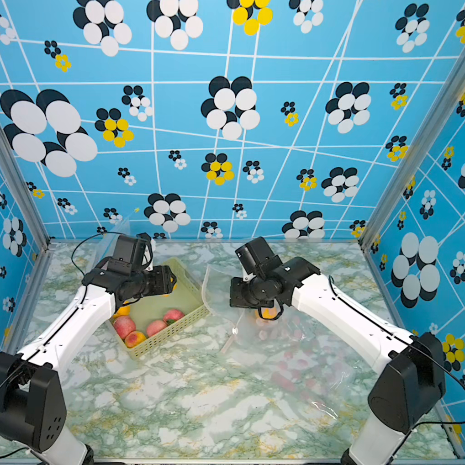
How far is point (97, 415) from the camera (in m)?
0.847
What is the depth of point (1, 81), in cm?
84.2
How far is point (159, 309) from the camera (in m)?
1.018
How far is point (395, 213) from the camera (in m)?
1.100
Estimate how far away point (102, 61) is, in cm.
82.0
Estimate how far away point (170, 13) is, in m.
0.753
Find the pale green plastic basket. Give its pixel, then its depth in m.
(186, 295), 1.090 m
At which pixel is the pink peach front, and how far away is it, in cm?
(157, 325), 93.7 cm
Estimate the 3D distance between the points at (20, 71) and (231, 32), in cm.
52.1
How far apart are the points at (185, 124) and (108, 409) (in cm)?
79.3
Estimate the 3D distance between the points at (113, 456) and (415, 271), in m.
0.985
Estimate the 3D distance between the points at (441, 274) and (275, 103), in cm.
64.5
